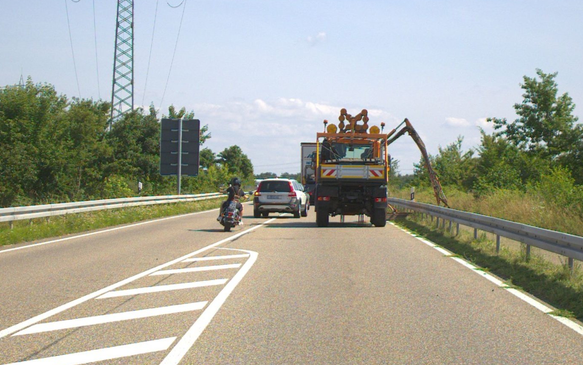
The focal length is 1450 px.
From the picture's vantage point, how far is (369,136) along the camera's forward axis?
48.4 metres

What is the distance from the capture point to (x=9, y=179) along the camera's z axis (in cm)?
6469

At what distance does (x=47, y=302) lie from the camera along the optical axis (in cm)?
1725

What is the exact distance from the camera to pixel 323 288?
64.7 feet

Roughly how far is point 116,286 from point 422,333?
20.9ft

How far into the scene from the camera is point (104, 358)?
12.1m

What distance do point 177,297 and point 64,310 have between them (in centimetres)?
224

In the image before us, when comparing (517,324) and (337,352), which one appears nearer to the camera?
(337,352)

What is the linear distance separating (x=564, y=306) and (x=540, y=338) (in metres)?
3.57

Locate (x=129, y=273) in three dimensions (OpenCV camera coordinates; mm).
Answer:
(-2473, 1382, 22237)

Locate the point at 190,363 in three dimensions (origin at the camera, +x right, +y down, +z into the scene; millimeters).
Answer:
(-823, 1466, 11859)

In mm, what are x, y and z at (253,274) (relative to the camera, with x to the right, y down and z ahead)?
(-588, 1395, 22265)

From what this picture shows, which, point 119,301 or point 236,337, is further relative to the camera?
point 119,301

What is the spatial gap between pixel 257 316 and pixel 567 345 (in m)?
3.84

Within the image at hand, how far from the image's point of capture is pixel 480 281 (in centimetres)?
2114

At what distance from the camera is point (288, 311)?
643 inches

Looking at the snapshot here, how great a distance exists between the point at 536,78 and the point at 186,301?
52610 millimetres

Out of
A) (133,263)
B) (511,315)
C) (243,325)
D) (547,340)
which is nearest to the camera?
(547,340)

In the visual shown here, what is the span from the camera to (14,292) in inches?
733

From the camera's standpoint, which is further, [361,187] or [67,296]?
[361,187]

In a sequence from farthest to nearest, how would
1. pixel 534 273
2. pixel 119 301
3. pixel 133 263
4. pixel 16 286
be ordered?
pixel 133 263
pixel 534 273
pixel 16 286
pixel 119 301

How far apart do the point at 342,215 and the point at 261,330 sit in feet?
103

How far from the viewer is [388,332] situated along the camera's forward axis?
1427 cm
